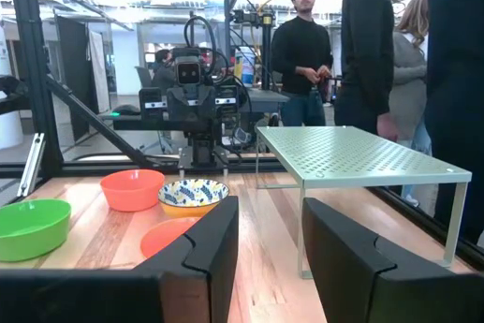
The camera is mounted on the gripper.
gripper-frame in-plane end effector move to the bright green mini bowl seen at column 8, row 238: 31.4 cm to the left, 17.6 cm down
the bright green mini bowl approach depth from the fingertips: 22.6 cm
